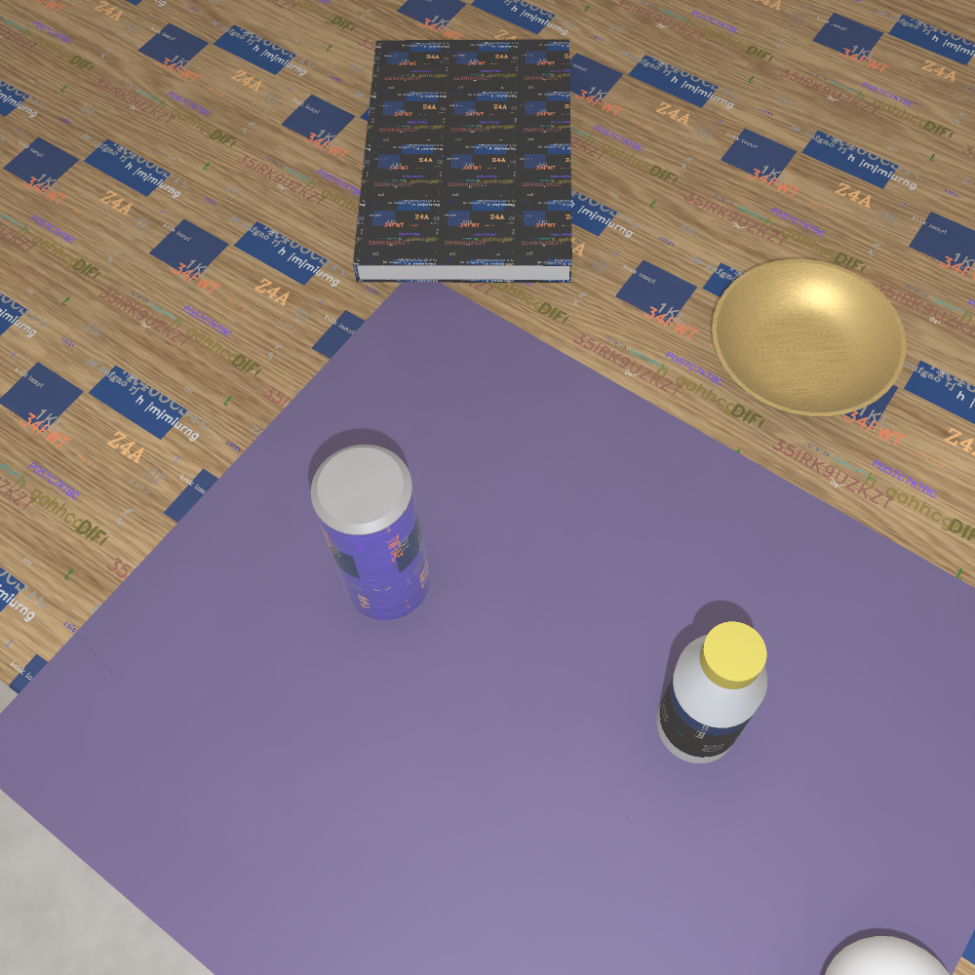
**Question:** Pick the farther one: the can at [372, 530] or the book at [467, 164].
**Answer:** the book

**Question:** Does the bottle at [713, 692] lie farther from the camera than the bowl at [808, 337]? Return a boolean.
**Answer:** false

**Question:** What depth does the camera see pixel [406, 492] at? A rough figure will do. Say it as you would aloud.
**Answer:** fifty-seven centimetres

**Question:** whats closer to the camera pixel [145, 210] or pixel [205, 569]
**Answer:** pixel [205, 569]

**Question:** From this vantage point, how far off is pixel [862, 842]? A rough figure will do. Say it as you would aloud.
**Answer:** sixty-one centimetres

